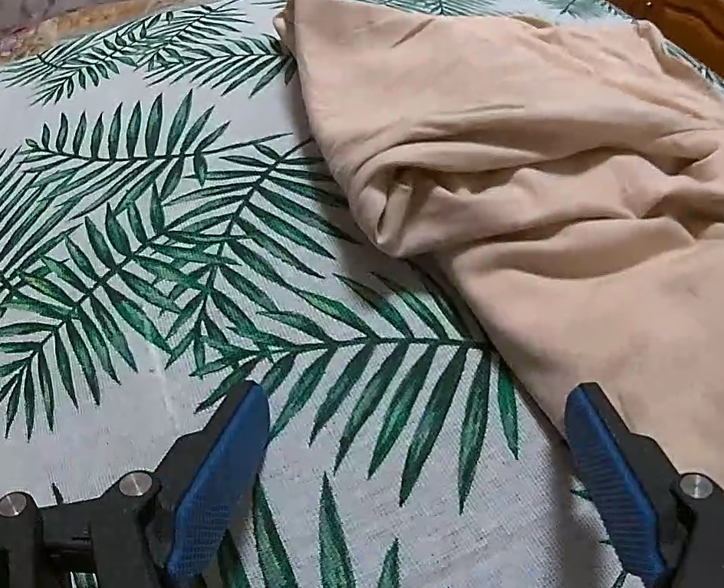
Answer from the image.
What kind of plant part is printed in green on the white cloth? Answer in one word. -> Leaves
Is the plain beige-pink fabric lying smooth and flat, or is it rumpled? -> It is rumpled, with loose folds and creases.
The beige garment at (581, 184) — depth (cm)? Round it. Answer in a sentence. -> From the viewpoint of this photo, the beige garment at (581, 184) is 16 cm away.
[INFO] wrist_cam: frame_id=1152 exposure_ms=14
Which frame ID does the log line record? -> Frame ID 1152
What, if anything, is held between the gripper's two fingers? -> The gripper is not holding anything.
